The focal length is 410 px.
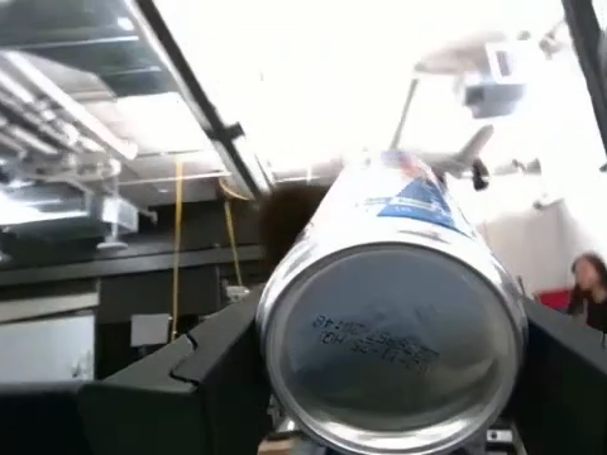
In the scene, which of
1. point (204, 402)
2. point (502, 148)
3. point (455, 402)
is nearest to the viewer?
point (204, 402)

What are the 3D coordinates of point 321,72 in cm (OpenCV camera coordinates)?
(11.9, -95.9, 254.1)

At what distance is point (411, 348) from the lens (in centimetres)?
8.0

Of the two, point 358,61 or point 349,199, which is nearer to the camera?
point 349,199

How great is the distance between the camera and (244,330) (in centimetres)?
7.8

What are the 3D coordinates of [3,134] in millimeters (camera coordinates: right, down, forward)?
(-2009, -624, 2951)

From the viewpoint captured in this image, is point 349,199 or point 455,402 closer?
point 455,402

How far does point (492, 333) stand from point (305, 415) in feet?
0.135

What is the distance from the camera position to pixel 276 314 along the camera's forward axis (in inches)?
3.16

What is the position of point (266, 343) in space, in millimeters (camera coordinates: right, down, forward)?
(-7, 23, 82)

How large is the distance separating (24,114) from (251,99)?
146.1 centimetres

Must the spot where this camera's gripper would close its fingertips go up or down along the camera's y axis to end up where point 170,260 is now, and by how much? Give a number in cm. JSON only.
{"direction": "down", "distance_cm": 30.8}

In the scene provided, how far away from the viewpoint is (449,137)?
3.496 m

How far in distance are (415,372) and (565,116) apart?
382.2 cm

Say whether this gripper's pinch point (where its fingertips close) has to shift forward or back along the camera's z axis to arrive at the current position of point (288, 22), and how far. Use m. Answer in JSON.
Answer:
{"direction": "forward", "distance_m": 2.043}

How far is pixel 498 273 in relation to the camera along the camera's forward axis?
0.074 meters

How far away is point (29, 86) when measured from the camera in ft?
8.546

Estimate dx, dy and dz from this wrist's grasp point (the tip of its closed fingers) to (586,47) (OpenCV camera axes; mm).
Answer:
(364, -267, 412)

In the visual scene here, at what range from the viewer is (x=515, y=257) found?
3.800m

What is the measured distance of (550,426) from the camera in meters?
0.072

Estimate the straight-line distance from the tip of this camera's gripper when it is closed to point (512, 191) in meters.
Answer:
4.400

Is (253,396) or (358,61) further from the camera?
(358,61)

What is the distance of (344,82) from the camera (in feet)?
8.671

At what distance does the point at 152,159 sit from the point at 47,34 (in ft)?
5.117

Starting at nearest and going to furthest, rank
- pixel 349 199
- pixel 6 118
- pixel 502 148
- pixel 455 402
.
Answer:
1. pixel 455 402
2. pixel 349 199
3. pixel 6 118
4. pixel 502 148

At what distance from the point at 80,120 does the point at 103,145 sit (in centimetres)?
32.0

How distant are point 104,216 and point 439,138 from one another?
10.199ft
